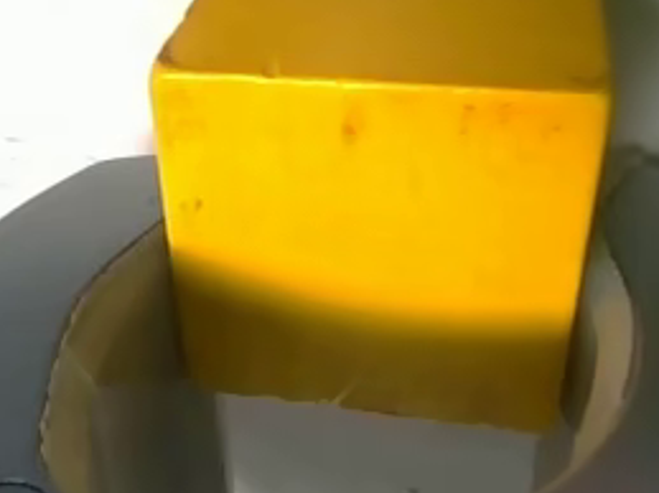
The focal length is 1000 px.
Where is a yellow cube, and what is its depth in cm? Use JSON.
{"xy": [380, 92], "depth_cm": 8.7}
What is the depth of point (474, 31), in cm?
9.2
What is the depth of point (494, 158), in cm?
8.7
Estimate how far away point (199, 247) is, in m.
0.10
